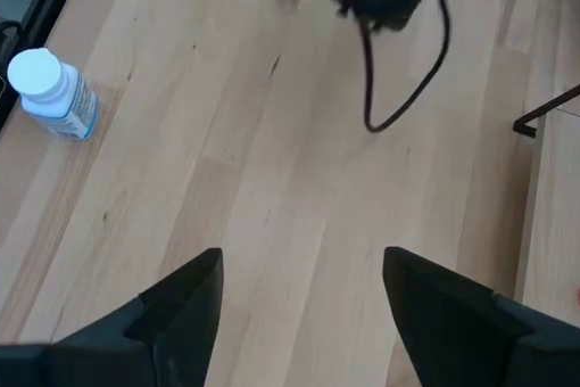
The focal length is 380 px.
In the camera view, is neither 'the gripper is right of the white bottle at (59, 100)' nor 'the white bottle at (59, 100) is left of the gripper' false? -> Yes
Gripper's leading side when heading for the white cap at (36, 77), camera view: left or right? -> Left
